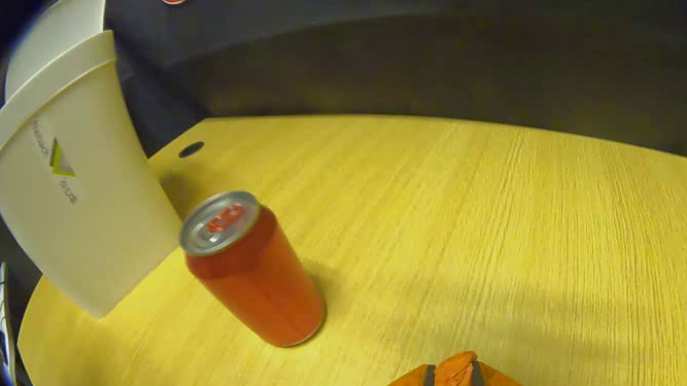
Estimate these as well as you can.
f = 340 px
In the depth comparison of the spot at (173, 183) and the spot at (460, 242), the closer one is the spot at (460, 242).
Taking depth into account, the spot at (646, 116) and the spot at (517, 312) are 0.336m apart.
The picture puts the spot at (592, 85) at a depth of 0.287m.
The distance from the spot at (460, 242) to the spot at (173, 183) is 0.423m.
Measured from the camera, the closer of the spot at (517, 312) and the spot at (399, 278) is the spot at (517, 312).
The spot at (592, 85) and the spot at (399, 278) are 0.331m apart.
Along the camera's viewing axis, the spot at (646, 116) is 0.270m out.
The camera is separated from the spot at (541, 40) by 0.282m.
